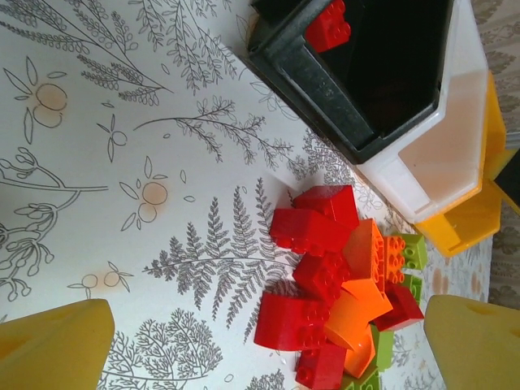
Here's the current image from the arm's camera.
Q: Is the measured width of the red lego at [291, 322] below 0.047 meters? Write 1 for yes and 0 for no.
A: 1
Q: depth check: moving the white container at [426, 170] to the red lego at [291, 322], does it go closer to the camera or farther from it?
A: closer
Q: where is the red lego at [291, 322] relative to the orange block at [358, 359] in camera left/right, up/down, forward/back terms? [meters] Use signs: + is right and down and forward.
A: [-0.062, -0.058, -0.066]
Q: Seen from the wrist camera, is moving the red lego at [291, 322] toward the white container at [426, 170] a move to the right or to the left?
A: right
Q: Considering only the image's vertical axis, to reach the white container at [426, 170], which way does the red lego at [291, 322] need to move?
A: up
